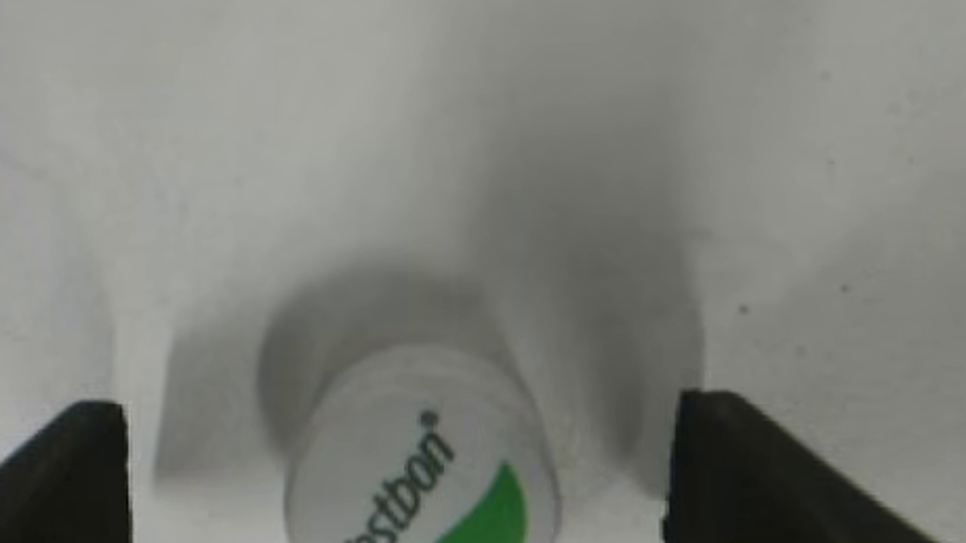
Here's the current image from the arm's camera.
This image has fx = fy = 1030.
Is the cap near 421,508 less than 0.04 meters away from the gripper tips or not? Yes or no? Yes
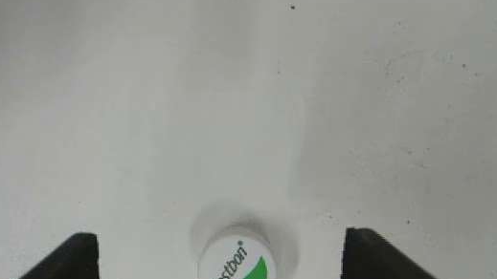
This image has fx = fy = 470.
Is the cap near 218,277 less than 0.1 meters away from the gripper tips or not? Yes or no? Yes
